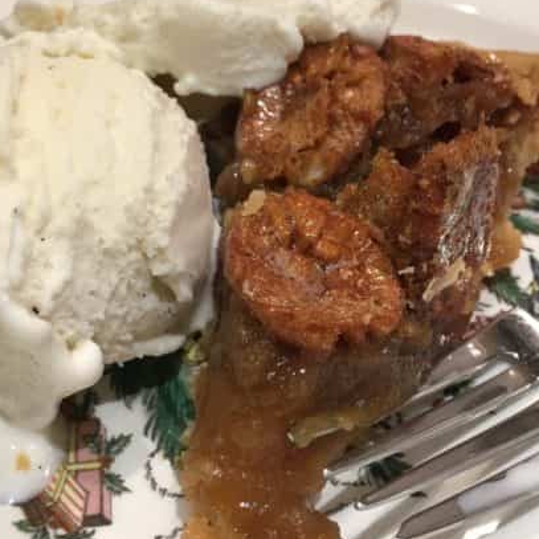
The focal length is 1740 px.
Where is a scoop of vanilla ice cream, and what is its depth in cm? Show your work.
Pixel: (229, 24)
Edges: (4, 35), (400, 4)
Span in the image = sqrt((400 - 4)^2 + (35 - 4)^2) = 397 px
Physical span: about 6.4 cm
Depth = focal length * physical span / span in the image = 1740 * 6.4 / 397 = 28.1 cm
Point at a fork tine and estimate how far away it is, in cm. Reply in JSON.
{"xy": [482, 444], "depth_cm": 24.4}
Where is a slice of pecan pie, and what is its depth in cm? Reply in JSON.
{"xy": [347, 281], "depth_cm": 25.7}
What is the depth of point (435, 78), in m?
0.292
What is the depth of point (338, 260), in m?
0.259
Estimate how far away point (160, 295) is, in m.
0.264
